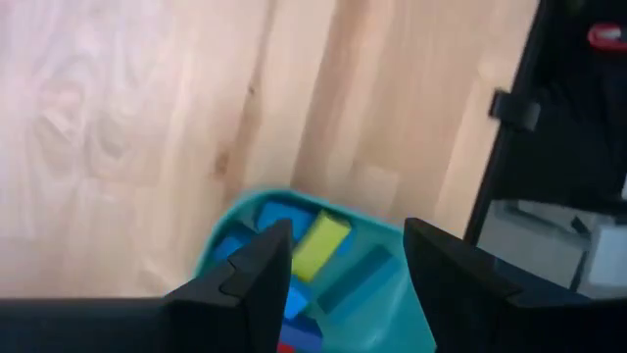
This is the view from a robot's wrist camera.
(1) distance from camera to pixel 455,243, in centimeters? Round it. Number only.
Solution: 8
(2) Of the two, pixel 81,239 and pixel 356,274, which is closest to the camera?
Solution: pixel 81,239
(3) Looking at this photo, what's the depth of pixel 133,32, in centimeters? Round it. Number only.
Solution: 20
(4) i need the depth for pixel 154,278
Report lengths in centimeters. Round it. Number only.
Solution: 24
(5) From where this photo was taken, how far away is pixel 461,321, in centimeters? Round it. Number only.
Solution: 7
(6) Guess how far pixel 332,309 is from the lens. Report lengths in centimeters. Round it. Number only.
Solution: 26
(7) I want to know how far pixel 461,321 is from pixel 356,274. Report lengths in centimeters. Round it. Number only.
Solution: 21
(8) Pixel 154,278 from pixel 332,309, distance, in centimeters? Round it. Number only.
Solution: 14
